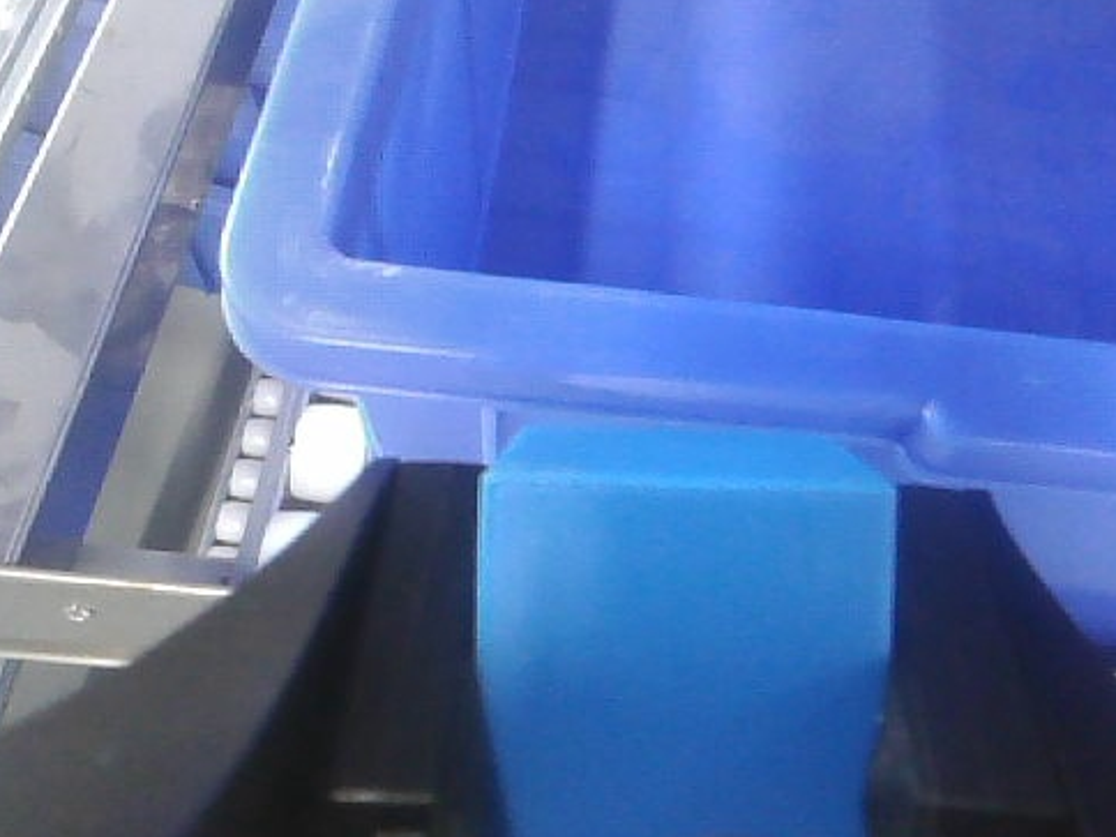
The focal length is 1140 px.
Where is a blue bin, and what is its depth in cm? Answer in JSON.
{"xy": [967, 144], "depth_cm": 45.1}
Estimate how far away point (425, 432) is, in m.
0.23
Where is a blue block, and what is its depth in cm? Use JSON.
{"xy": [685, 586], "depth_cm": 9.6}
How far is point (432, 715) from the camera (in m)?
0.09
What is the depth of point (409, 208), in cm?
25.1
